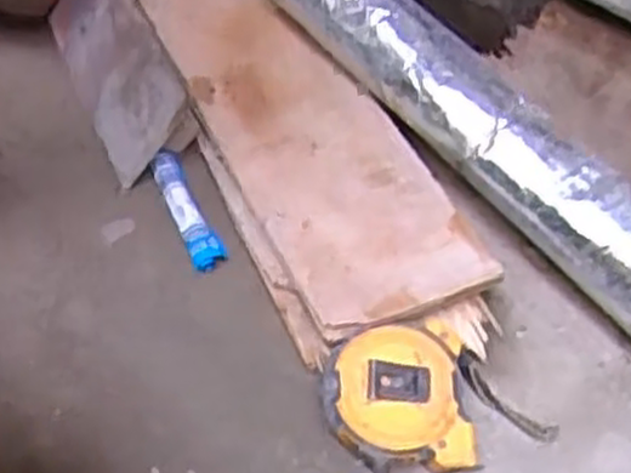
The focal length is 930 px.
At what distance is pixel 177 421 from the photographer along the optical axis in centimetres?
55.3

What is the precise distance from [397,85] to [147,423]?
0.276m

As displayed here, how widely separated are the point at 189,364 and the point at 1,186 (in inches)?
8.05

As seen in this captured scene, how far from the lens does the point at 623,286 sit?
0.574m

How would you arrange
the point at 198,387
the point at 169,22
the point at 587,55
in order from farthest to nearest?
the point at 169,22 → the point at 587,55 → the point at 198,387

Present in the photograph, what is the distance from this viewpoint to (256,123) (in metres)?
0.661

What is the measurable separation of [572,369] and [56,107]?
0.411 meters

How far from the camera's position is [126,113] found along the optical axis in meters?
0.672

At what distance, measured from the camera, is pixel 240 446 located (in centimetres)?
54.3

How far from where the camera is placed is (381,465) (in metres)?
0.527

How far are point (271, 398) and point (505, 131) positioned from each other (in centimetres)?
22.3

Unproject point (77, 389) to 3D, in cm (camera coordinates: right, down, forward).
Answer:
(-14.4, 9.3, 55.5)

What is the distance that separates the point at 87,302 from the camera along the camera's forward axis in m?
0.595

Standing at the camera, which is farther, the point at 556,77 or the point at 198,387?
the point at 556,77

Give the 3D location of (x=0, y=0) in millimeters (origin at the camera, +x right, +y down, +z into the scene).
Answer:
(-245, -185, 700)

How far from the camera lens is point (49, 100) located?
2.316ft

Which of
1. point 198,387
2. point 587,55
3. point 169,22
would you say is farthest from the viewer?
point 169,22

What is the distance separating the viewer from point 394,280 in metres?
0.580

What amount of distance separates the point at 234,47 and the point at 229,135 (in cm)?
9.0

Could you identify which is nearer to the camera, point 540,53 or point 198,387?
point 198,387

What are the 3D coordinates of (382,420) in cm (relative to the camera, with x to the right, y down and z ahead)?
(3.5, 10.0, 52.0)

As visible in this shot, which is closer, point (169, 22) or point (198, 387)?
point (198, 387)

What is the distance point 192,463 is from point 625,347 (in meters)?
0.276
